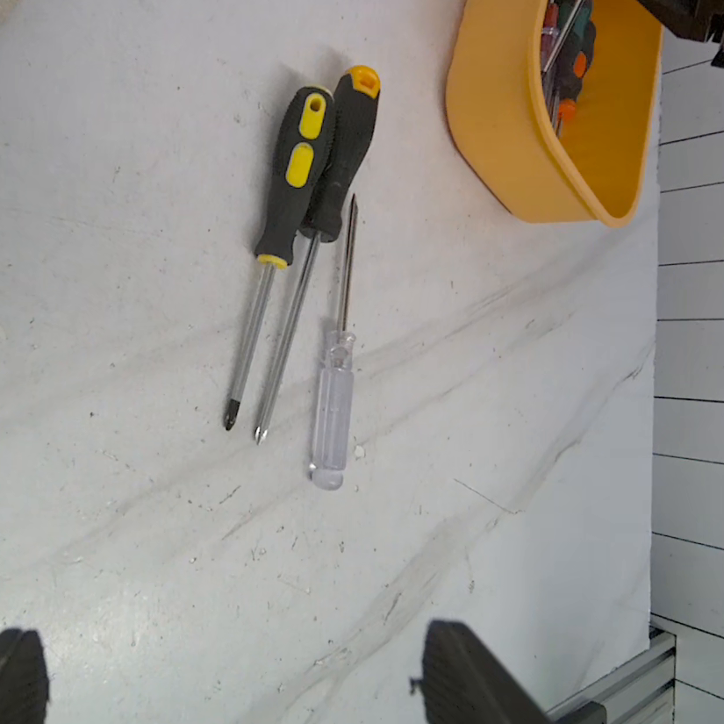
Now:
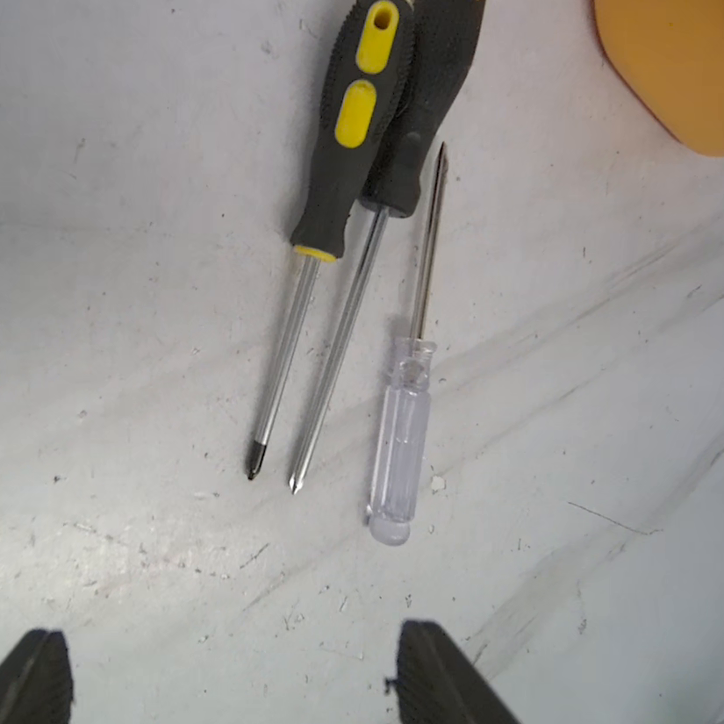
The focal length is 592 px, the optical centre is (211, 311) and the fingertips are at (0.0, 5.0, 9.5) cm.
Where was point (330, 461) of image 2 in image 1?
[282, 424]
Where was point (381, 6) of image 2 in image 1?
[314, 96]
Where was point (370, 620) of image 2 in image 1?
[315, 559]
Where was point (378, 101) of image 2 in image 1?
[314, 157]
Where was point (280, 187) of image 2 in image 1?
[247, 214]
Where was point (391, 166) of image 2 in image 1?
[322, 203]
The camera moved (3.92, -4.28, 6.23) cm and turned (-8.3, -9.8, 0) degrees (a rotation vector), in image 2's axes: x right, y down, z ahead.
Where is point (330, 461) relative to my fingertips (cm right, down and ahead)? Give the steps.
Match in image 1: (282, 424)
Lens distortion: small
Without the rotation = (282, 424) rotated by (8.3, 9.8, 0) degrees = (386, 339)
Parallax in y = 339 - 461 = -122 px
Pixels from centre = 339 - 311 = 28 px
Depth = (focal length × move down - pixels from centre × move ahead) / parallax = (592 × (-4.28) - 28 × 6.23) / (-122) = (-2533.76 - 174.44) / (-122) = -2708.2 / (-122) = 22.2 cm
Right of the camera ≈ 4.4 cm
Down from the camera ≈ 5.2 cm
Offset = (right, down, depth) - fingertips = (4.4, 5.2, 22.2) - (0.0, 5.0, 9.5) = (4.4, 0.2, 12.7) cm
Between the fingers? no
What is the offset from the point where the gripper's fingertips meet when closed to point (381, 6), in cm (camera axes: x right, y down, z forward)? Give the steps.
Match in image 1: (314, 96)
Lens distortion: small
Without the rotation = (314, 96) rotated by (8.3, 9.8, 0) degrees = (434, -21)
Parallax in x = 434 - 381 = 53 px
Pixels from centre = 434 - 211 = 223 px
Depth = (focal length × move right - pixels from centre × move ahead) / parallax = (592 × 3.92 - 223 × 6.23) / 53 = (2320.64 - 1389.29) / 53 = 931.35 / 53 = 17.6 cm
Right of the camera ≈ 5.0 cm
Down from the camera ≈ -8.5 cm
Offset = (right, down, depth) - fingertips = (5.0, -8.5, 17.6) - (0.0, 5.0, 9.5) = (5.0, -13.5, 8.1) cm
Between the fingers? no
